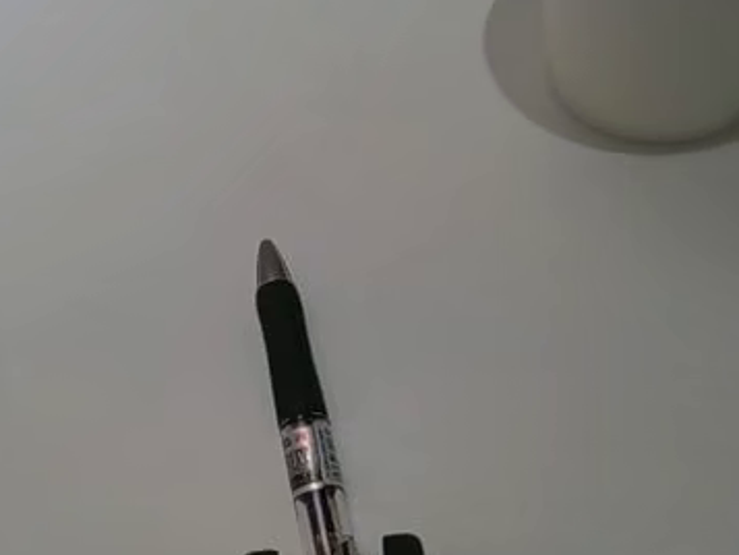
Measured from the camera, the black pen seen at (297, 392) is 18.3 centimetres away.
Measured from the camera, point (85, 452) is 18.4 centimetres away.
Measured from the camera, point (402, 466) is 17.7 centimetres away.
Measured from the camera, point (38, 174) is 22.7 centimetres away.
